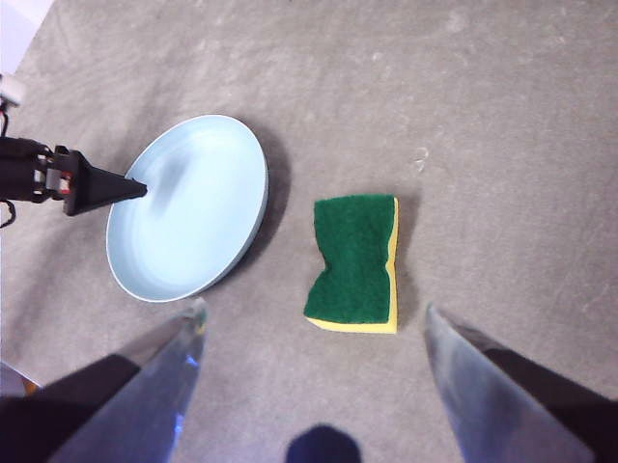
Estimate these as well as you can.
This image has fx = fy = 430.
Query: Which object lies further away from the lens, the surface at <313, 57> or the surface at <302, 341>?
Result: Between the surface at <313, 57> and the surface at <302, 341>, the object deeper in the scene is the surface at <313, 57>.
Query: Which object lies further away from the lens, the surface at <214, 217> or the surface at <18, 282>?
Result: Between the surface at <214, 217> and the surface at <18, 282>, the object deeper in the scene is the surface at <18, 282>.
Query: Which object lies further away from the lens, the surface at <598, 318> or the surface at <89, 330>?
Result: Between the surface at <598, 318> and the surface at <89, 330>, the object deeper in the scene is the surface at <89, 330>.
